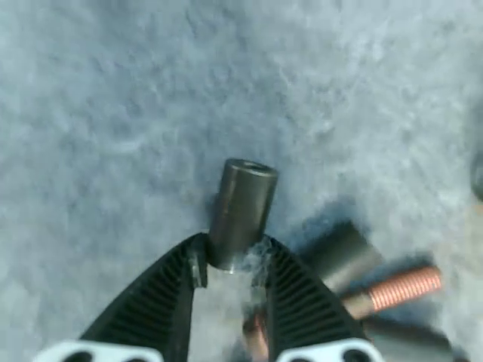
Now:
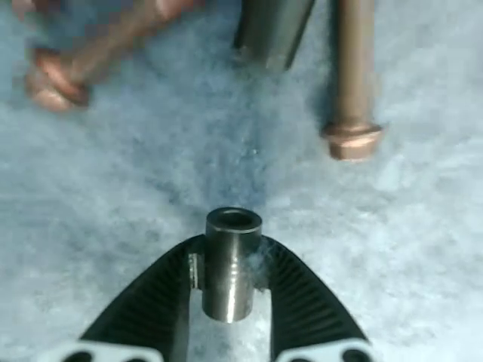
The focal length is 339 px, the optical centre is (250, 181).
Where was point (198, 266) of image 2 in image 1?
moved
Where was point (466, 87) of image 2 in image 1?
out of view
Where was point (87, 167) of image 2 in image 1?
out of view
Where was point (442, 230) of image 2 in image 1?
out of view
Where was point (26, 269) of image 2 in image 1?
out of view
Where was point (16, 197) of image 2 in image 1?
out of view
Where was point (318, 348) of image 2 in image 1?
on the gripper
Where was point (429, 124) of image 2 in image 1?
out of view
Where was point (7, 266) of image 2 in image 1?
out of view
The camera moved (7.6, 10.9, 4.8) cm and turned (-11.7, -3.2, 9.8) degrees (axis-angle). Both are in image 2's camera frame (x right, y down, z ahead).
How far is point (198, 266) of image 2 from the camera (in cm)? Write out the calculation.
Match in image 1: it moved, so can't triangulate
Estimated depth ≈ 11.2 cm
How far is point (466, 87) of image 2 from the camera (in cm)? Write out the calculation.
Match in image 1: out of view, so can't triangulate
Estimated depth ≈ 11.0 cm
